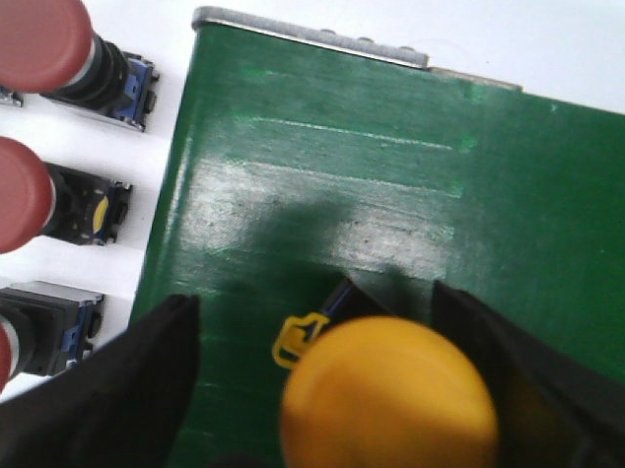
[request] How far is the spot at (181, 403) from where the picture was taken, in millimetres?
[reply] 107
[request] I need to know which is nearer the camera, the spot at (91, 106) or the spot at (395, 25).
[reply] spot at (91, 106)
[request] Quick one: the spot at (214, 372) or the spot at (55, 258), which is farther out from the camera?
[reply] spot at (55, 258)
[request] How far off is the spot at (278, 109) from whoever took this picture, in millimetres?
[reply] 159
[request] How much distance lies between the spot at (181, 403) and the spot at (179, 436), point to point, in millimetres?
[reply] 62
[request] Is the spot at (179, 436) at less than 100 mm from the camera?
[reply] No
